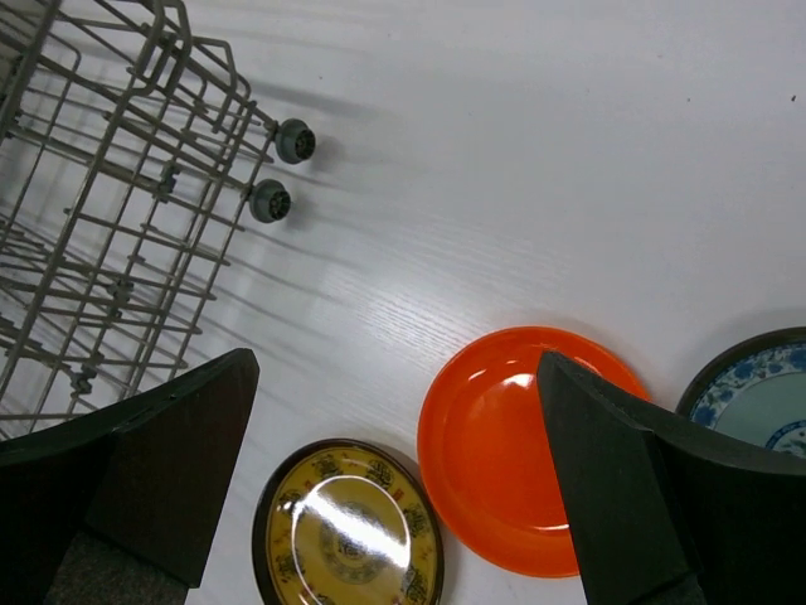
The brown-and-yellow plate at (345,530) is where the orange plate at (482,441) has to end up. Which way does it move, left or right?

left

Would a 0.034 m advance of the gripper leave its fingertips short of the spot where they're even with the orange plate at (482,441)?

yep

